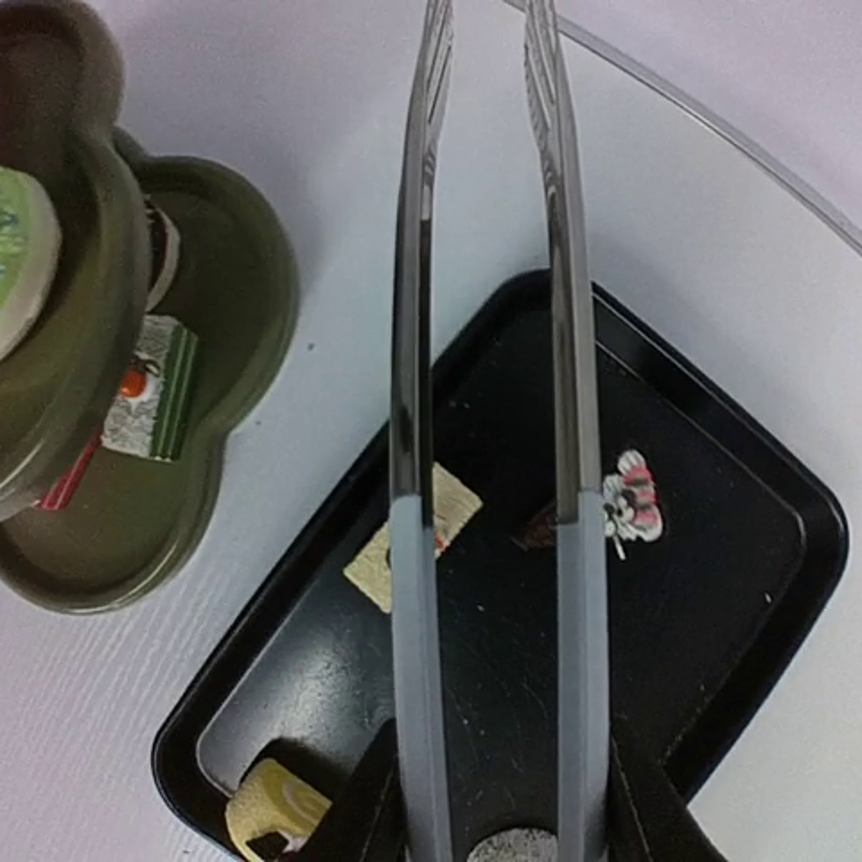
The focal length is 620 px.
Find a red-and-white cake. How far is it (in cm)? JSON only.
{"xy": [629, 501], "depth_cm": 27.0}
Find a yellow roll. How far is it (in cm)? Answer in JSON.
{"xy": [277, 819], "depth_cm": 22.6}
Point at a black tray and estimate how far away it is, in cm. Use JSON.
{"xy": [740, 591], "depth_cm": 31.8}
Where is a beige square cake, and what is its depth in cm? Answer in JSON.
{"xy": [455, 501], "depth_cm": 26.5}
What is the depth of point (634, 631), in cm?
30.6
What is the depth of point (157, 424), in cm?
24.7
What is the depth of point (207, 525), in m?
0.277
